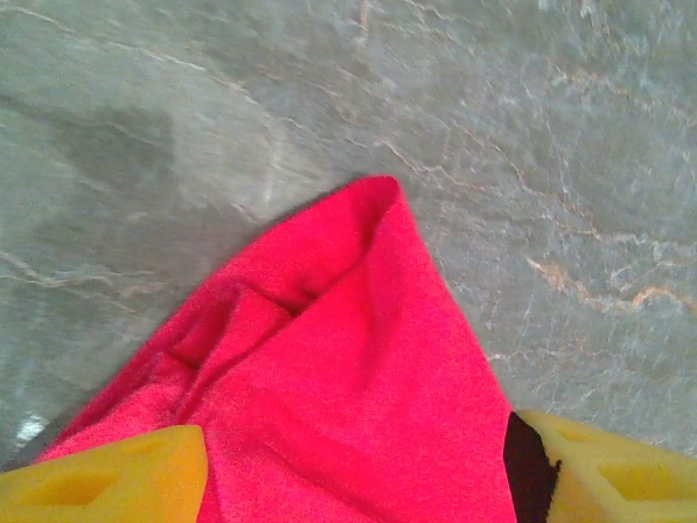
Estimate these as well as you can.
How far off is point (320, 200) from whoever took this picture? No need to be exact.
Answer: Close to 17 centimetres.
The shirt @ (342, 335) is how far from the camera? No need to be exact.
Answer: Looks like 17 centimetres.
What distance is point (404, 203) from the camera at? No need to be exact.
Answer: About 18 centimetres.
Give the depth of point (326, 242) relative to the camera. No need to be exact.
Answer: About 17 centimetres from the camera.
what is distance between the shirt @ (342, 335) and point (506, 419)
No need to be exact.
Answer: Somewhere around 11 centimetres.
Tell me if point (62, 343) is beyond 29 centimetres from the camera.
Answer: No
